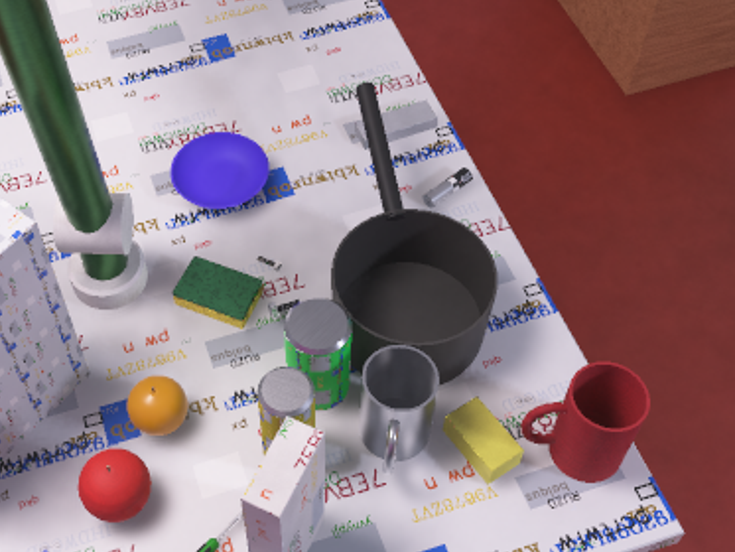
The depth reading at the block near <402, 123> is one hundred thirty-three centimetres.
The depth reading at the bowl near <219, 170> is one hundred thirty centimetres.
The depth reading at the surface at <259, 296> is one hundred nineteen centimetres.
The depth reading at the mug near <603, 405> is one hundred ten centimetres.
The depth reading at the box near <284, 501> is eighty-seven centimetres.
